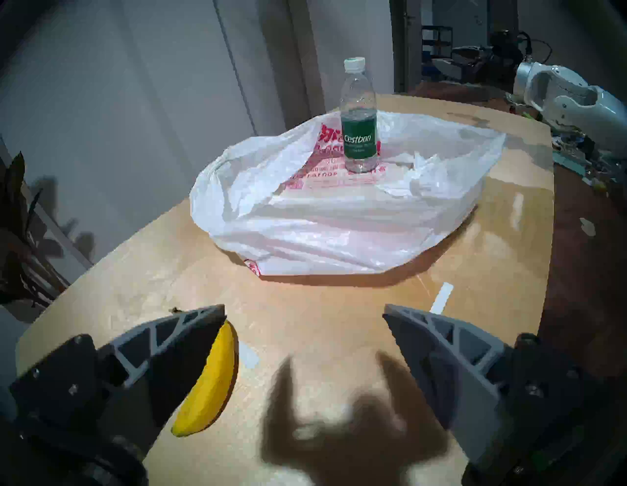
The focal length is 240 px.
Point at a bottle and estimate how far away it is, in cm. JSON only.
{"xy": [358, 105], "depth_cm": 35.3}
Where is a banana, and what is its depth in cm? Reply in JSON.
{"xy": [207, 397], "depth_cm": 19.0}
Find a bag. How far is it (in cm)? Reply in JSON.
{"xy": [327, 213], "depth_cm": 23.3}
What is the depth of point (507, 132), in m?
0.47
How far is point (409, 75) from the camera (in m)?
3.21
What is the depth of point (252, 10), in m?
1.40
